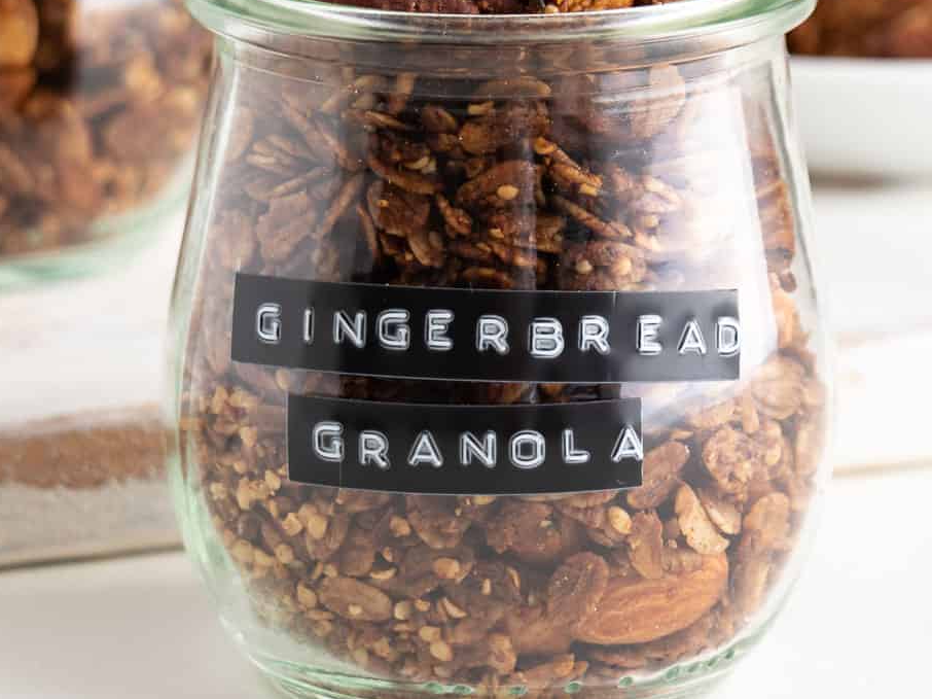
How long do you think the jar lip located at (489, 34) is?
70 millimeters
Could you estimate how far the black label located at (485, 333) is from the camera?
394 millimeters
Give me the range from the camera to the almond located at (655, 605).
404 millimeters
